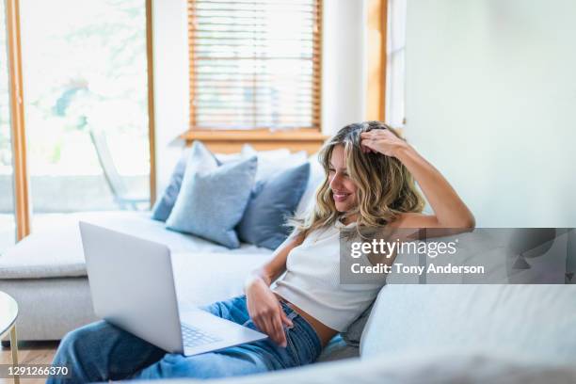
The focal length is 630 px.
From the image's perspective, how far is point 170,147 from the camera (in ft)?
14.1

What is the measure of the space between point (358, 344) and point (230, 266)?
106 cm

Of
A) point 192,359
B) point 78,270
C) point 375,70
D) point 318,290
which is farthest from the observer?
point 375,70

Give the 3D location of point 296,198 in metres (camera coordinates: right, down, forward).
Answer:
(0.04, 0.03, 3.12)

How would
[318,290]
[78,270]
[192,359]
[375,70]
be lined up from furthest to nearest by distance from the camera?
[375,70]
[78,270]
[318,290]
[192,359]

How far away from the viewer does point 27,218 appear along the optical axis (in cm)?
433

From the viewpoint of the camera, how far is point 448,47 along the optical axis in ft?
7.57

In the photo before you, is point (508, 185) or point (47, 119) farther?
point (47, 119)

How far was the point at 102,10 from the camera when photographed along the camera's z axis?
4.35m

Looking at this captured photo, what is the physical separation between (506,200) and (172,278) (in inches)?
40.4

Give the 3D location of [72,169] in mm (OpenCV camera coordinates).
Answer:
(-1513, -155, 4438)

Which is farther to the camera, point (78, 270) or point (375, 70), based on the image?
point (375, 70)

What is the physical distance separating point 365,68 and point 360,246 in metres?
2.57

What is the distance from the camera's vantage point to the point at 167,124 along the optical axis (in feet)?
14.1

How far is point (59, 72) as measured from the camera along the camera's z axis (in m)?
4.34

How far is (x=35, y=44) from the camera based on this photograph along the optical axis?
429 centimetres

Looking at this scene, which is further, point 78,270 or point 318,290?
point 78,270

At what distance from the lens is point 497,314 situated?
1.18 meters

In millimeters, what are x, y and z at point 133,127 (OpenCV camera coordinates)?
(-1091, -454, 4465)

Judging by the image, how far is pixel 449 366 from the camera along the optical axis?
56 centimetres

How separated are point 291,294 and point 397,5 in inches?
98.7

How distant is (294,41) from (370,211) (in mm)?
2807

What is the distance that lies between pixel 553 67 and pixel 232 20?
3068 mm
